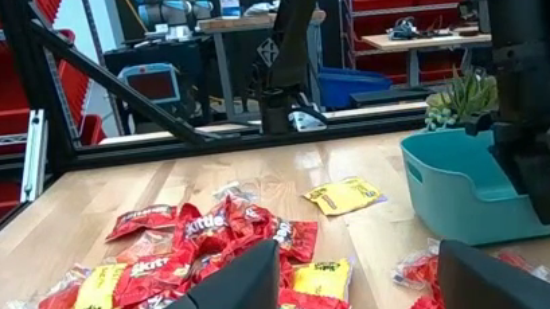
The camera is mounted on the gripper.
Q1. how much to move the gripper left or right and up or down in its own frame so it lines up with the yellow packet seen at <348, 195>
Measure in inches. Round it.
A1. 1 inch right and 6 inches down

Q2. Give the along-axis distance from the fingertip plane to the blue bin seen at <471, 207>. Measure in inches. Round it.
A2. 10 inches

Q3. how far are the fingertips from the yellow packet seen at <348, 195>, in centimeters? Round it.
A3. 42 centimeters

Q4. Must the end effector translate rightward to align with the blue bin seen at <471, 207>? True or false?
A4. true

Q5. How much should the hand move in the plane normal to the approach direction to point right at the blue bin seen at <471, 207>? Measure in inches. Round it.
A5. 5 inches right, 4 inches down

